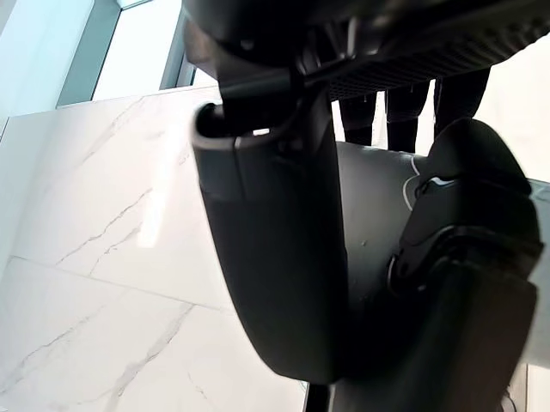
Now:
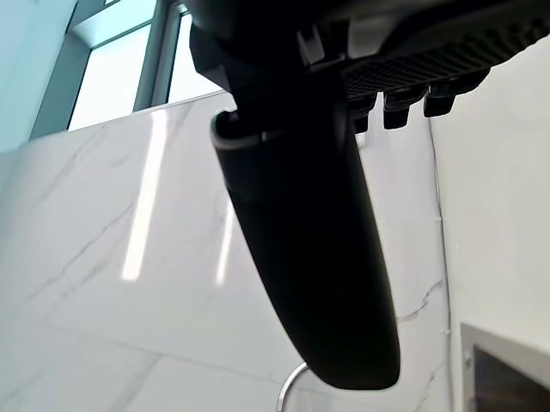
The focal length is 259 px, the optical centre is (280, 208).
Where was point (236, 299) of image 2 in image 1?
hidden
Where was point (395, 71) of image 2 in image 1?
on the gripper
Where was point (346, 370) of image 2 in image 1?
on the gripper
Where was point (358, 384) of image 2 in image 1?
on the gripper
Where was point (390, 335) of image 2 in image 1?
on the gripper
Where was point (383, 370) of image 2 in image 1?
on the gripper
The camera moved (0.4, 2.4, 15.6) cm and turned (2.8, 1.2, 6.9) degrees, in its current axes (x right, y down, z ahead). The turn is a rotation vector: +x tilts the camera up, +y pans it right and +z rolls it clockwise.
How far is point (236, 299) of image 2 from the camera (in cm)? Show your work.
In image 1: hidden, so can't triangulate
Estimated depth ≈ 53.6 cm
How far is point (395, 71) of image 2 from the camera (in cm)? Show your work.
In image 1: it moves with the camera, so can't triangulate
Estimated depth ≈ 6.4 cm
